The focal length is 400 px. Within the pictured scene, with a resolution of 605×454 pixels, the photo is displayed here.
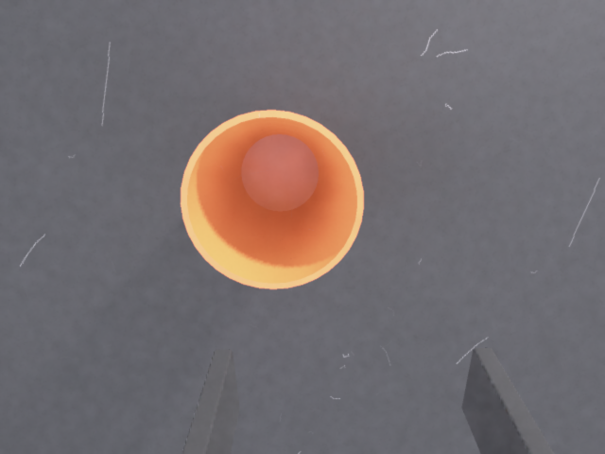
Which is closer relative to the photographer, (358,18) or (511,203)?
(358,18)

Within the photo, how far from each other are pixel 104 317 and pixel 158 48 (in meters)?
0.206

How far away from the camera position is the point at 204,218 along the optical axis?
20.8 cm

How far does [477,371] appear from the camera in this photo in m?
0.105

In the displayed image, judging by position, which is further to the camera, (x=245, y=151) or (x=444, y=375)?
(x=444, y=375)

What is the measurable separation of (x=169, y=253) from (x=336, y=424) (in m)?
0.205

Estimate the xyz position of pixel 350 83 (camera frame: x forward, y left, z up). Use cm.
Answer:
(27.1, -3.2, 9.7)

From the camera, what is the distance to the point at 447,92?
274mm

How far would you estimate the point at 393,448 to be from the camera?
358mm

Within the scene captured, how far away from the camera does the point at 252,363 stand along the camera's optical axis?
0.331 metres

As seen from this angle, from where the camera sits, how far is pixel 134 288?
1.018 ft

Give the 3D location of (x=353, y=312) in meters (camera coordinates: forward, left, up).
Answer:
(0.320, -0.040, -0.068)

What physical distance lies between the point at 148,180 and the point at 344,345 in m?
0.199

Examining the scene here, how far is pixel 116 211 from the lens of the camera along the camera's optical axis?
0.293m

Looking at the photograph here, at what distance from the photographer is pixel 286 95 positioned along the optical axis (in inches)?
10.73

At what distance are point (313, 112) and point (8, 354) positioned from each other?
0.310 m

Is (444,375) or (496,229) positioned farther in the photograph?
(444,375)
